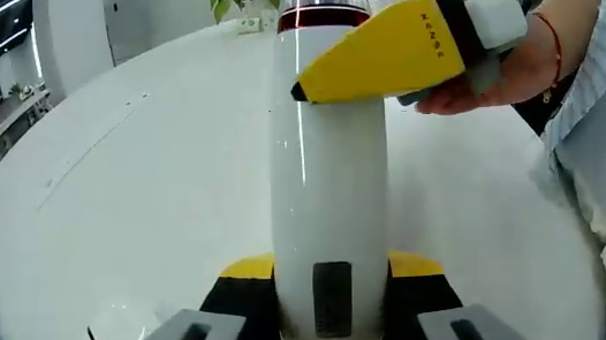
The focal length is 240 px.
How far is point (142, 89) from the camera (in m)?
0.377
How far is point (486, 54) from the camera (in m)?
0.061
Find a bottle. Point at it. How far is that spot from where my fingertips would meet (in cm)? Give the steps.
Where the fingertips would meet: pixel (320, 238), depth ≈ 12.4 cm
Bottle: pixel (330, 188), depth ≈ 7.2 cm
Ahead = object depth - fingertip depth = 7.2 - 12.4 = -5.2 cm
Right of the fingertips ≈ 0.4 cm
Down from the fingertips ≈ -3.7 cm
Total distance = √(ahead² + right² + down²) = √((-5.2)² + 0.4² + (-3.7)²) = 6.4 cm
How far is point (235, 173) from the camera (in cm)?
18.5
